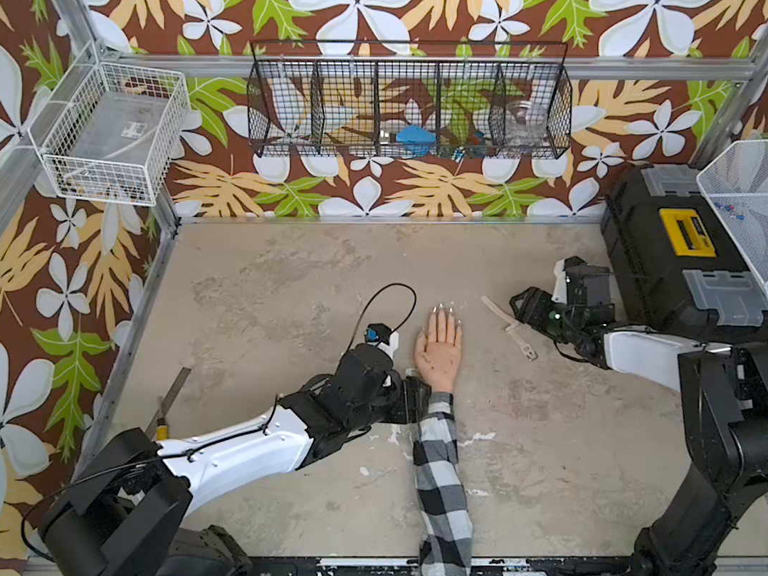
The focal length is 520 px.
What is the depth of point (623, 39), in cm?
92.5
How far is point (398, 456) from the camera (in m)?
0.886
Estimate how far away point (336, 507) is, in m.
0.836
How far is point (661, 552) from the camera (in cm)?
64.4
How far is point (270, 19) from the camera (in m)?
0.902
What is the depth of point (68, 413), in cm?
89.1
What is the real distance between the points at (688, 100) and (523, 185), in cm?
35.8
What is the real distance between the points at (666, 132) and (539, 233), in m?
0.332
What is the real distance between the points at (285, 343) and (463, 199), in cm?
53.4
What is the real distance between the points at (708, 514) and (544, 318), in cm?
38.6
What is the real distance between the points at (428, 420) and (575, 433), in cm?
26.8
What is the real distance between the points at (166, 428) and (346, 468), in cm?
32.2
